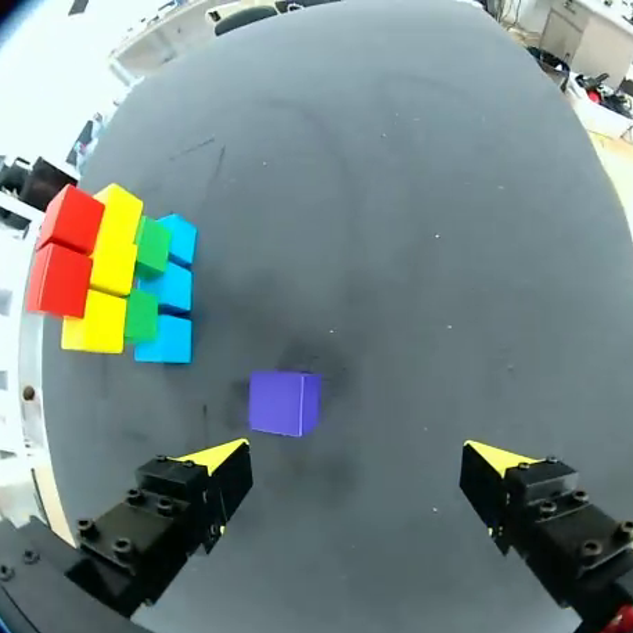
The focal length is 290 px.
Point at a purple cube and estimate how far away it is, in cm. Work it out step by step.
Position in the image: (283, 398)
Edges: (285, 371), (285, 434)
Apparent span = 434 - 371 = 63 px
True span ~ 3.0 cm
Distance from the camera = focal length * true span / apparent span = 290 * 3.0 / 63 = 13.8 cm
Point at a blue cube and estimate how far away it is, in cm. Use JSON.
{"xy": [172, 345], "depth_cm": 16.4}
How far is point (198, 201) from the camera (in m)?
0.197
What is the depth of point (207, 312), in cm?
18.2
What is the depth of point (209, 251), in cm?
18.8
